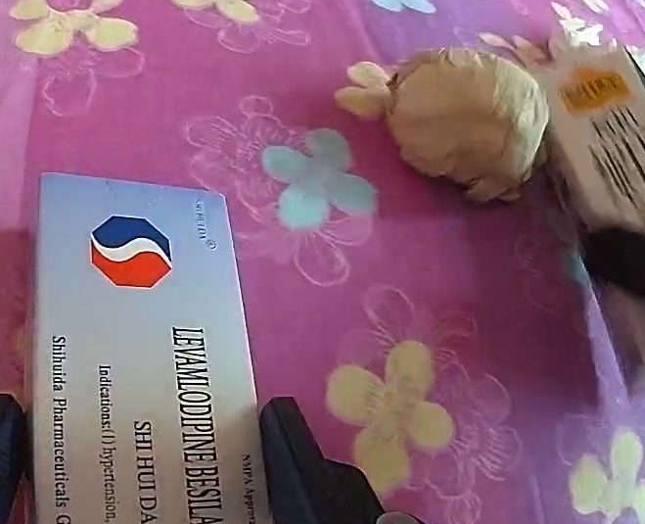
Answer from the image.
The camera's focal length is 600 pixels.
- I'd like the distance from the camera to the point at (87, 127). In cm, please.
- 16.2 cm
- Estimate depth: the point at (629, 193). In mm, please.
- 174 mm
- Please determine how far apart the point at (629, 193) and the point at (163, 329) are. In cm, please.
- 14.8 cm
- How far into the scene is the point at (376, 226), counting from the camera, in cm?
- 18.3 cm
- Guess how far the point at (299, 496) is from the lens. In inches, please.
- 3.6 in
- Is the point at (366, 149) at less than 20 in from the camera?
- Yes
